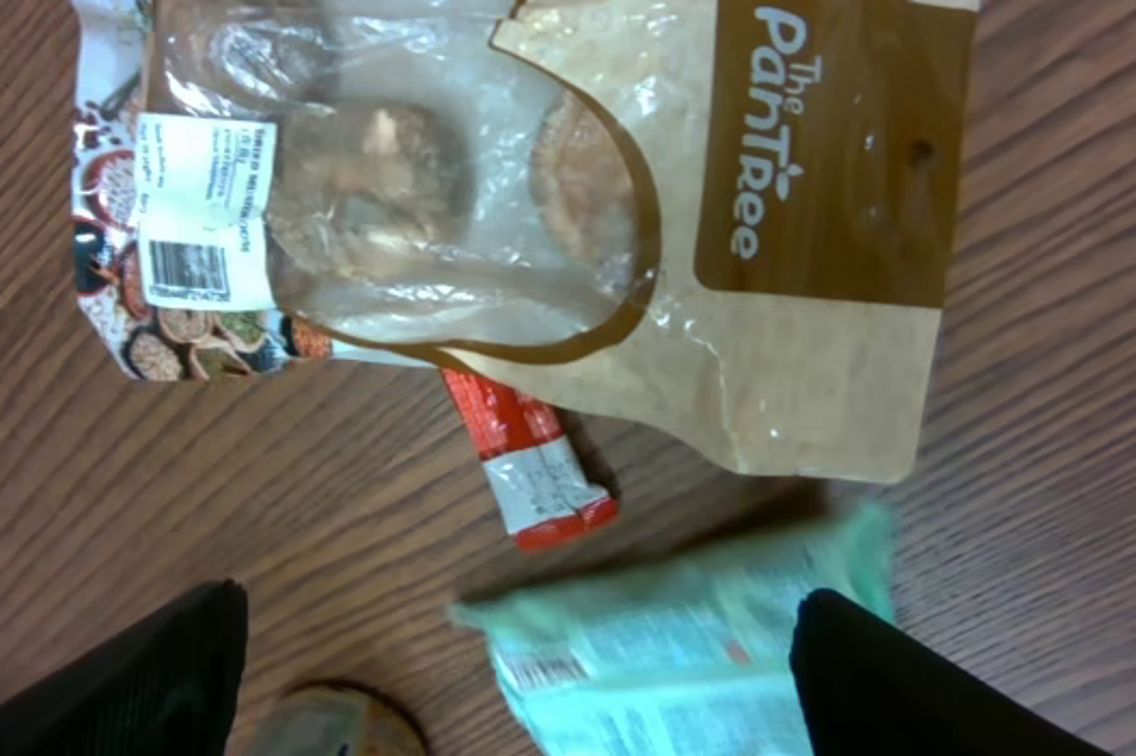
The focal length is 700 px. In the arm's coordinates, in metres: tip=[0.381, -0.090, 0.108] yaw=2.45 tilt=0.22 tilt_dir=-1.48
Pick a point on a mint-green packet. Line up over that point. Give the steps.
Mint-green packet: pixel (643, 649)
Spot straight below the gripper: (581, 406)
Gap right in the image ≈ 0.020 m
Gap up in the image ≈ -0.074 m
Image right, in the arm's axes = (cos(yaw), sin(yaw)) = (cos(2.45), sin(2.45)) = (-0.770, 0.638)
Image up, in the arm's axes = (-sin(yaw), cos(yaw)) = (-0.638, -0.770)
Move = gap right · image right + gap up · image up = 0.020 · (-0.770, 0.638) + (-0.074) · (-0.638, -0.770) = (0.032, 0.070) m
Target = tip + move = (0.381, -0.090) + (0.032, 0.070) = (0.413, -0.020) m
Distance to move = √(0.032² + 0.070²) = 0.077 m
Lined up already (within 0.02 m)? 0.077 ≥ 0.02, so no
